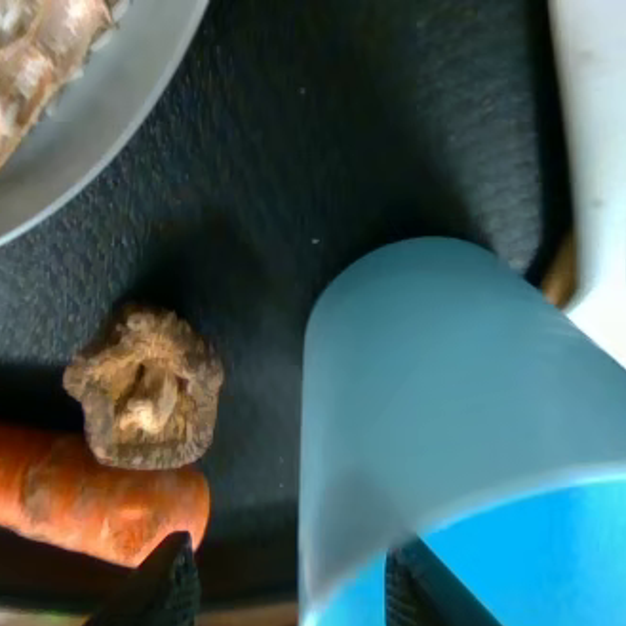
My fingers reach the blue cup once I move 2.9 cm to the right, 2.0 cm up and 0.2 cm forward.
